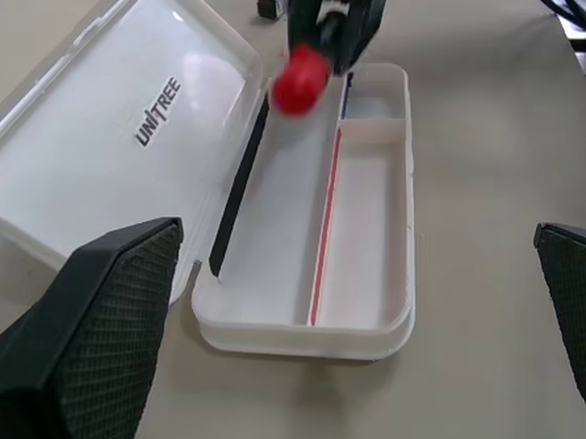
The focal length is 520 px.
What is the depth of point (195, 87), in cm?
25.6
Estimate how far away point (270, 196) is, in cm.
25.4
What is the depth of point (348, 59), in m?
0.251
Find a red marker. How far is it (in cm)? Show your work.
Position in the image: (301, 84)
Endpoints: (283, 72), (320, 93)
Span in the image = sqrt((320 - 283)**2 + (93 - 72)**2) = 43 px
Actual span ~ 1.8 cm
Depth = focal length * actual span / span in the image = 520 * 1.8 / 43 = 21.8 cm
